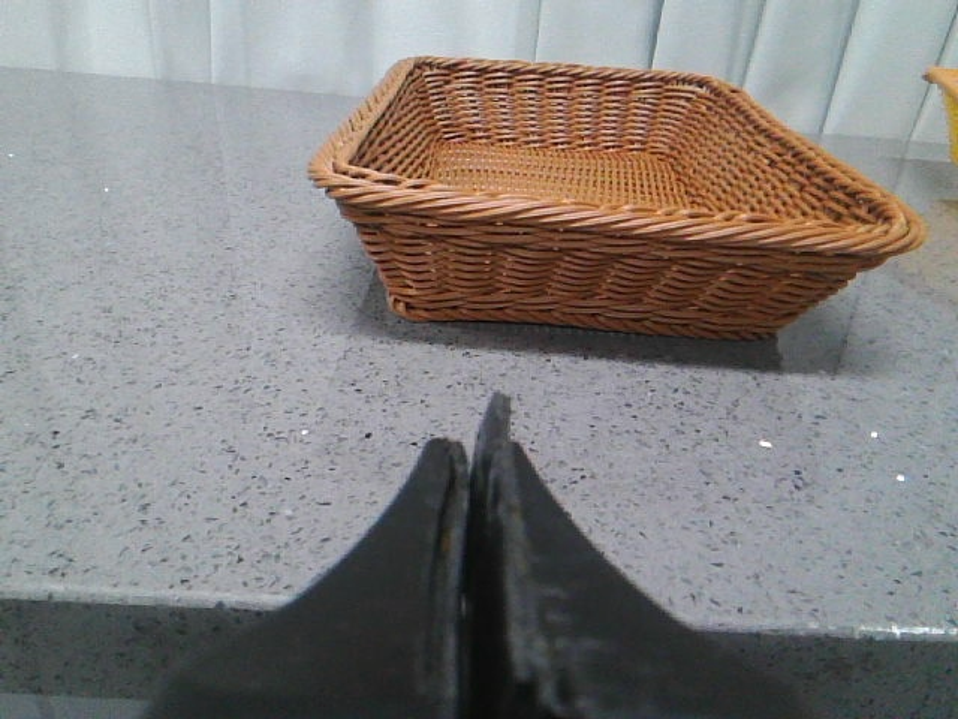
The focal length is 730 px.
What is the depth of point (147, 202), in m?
0.42
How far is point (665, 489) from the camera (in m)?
0.23
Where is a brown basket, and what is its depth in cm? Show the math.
Position in the image: (487, 198)
Opposite edges: (315, 181), (917, 217)
Size in pixels = sqrt((917 - 315)^2 + (217 - 181)^2) = 603 px
Actual size: about 23.2 cm
Distance = focal length * actual size / size in pixels = 730 * 23.2 / 603 = 28.1 cm
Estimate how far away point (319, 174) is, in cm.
27.5
